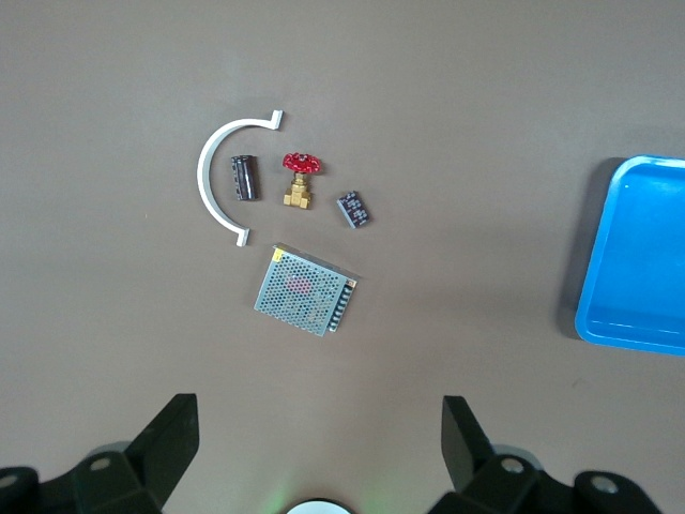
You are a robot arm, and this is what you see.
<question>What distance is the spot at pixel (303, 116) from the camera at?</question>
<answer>About 58.1 centimeters.</answer>
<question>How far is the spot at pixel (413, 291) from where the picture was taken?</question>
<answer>About 62.3 centimeters.</answer>
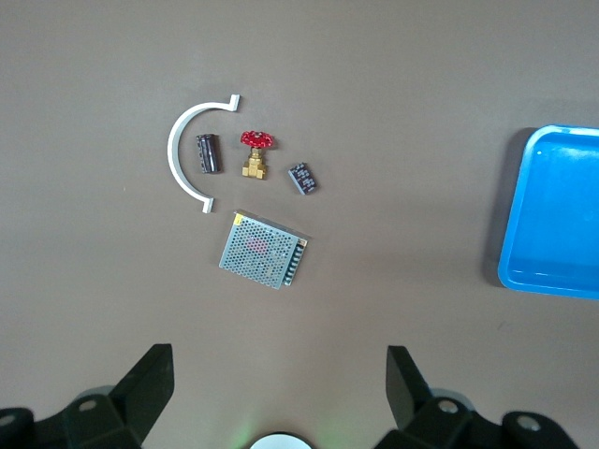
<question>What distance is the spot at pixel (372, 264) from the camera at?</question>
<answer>About 63.0 centimeters.</answer>
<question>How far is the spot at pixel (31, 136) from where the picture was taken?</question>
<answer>About 62.8 centimeters.</answer>
